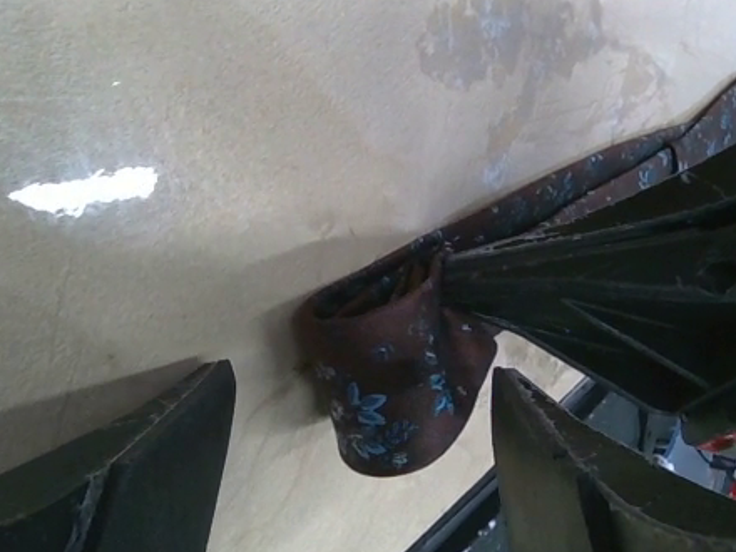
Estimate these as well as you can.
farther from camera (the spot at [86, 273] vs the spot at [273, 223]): spot at [273, 223]
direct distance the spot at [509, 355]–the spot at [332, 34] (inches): 7
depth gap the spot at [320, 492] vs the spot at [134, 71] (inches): 3
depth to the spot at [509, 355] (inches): 11
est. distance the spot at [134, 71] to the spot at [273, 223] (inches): 2
